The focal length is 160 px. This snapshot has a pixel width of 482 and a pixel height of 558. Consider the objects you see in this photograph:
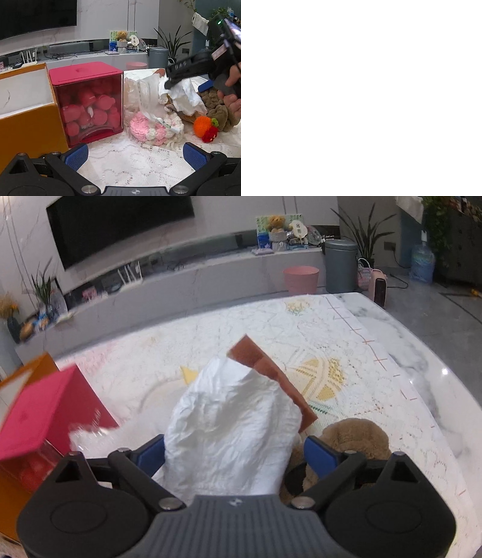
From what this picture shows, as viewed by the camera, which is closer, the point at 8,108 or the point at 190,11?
the point at 8,108

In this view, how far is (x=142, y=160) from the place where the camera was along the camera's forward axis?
23.6 centimetres

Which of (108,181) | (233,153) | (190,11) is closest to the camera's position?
(108,181)

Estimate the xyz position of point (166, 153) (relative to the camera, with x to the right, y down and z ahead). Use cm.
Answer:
(7.8, 9.3, 24.6)

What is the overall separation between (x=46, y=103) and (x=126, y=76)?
0.357m

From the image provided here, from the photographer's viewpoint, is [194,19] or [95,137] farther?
[194,19]

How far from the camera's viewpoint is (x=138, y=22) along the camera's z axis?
6.607ft

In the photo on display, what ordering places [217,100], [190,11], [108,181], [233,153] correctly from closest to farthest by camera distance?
[108,181]
[233,153]
[217,100]
[190,11]

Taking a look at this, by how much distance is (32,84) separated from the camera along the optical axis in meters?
0.381

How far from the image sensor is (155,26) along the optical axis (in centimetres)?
211.8

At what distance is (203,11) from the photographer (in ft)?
7.496

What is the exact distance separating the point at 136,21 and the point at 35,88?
196.1cm

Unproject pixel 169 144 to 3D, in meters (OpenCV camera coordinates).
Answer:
(0.084, 0.081, 0.256)

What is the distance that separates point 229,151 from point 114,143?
22.2 cm

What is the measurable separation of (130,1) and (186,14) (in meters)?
1.034

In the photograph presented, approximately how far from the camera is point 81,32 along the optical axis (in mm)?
1812

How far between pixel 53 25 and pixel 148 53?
124.0 centimetres

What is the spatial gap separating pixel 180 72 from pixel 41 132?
8.94 inches

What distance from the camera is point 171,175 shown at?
0.203 meters

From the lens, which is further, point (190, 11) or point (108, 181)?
point (190, 11)

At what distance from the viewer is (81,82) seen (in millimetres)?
236

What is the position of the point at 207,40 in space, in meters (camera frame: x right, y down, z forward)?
(1.585, -1.101, 2.446)

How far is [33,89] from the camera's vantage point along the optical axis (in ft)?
1.265
